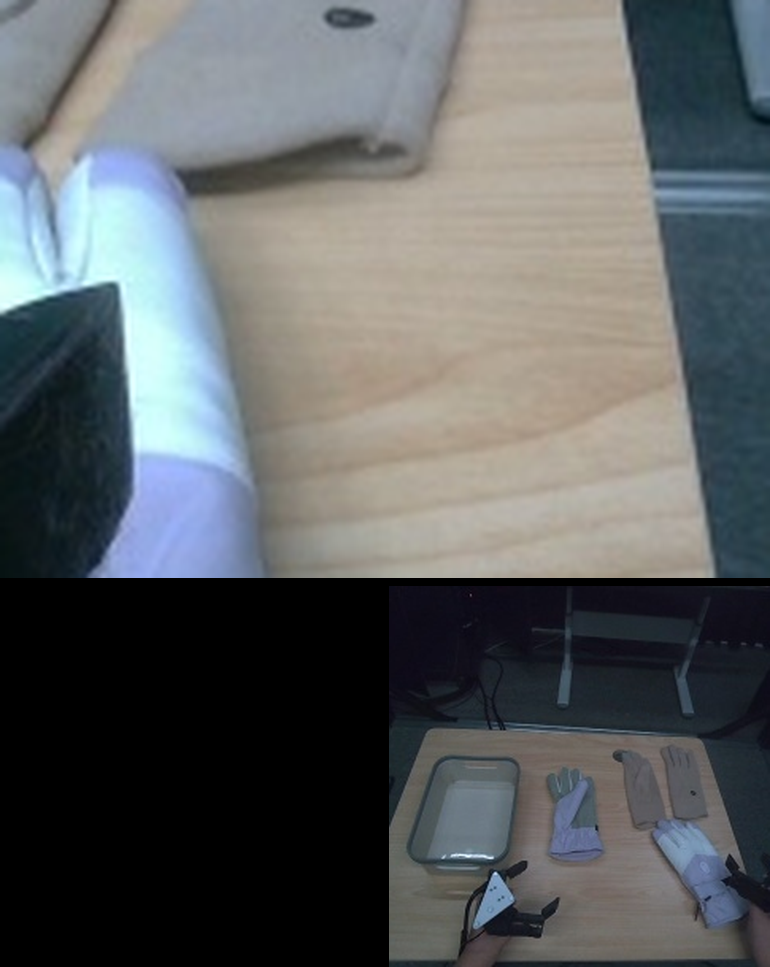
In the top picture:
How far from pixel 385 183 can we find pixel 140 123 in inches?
2.54

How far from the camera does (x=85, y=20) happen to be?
32.8 cm

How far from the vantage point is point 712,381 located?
1.04 meters

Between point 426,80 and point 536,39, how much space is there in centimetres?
5.2

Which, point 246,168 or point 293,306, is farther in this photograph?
point 246,168

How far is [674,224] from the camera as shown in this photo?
1265 mm

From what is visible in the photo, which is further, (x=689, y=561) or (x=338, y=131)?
(x=338, y=131)

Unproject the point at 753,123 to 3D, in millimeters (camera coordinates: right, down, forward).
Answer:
(531, -239, 1426)

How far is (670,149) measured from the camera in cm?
138.2

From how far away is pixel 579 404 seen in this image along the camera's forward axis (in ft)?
0.59

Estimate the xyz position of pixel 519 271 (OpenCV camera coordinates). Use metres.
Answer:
(0.028, -0.004, 0.211)

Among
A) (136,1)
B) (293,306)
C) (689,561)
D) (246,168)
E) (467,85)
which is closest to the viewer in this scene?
(689,561)

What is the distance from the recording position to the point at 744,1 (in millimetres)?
1654

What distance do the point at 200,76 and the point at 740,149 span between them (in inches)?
48.52

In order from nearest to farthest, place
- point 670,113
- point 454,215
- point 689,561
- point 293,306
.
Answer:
point 689,561 → point 293,306 → point 454,215 → point 670,113

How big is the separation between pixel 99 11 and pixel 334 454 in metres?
0.22

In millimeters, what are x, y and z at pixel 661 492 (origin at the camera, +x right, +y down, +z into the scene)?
(45, 33, 162)

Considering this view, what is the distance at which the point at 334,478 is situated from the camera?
17.0cm

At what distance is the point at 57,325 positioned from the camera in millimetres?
83

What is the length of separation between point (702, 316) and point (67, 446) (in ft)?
3.67

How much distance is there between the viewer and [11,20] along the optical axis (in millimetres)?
328

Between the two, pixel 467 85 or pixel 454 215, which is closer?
pixel 454 215

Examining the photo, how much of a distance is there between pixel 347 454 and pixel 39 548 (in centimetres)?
10.0
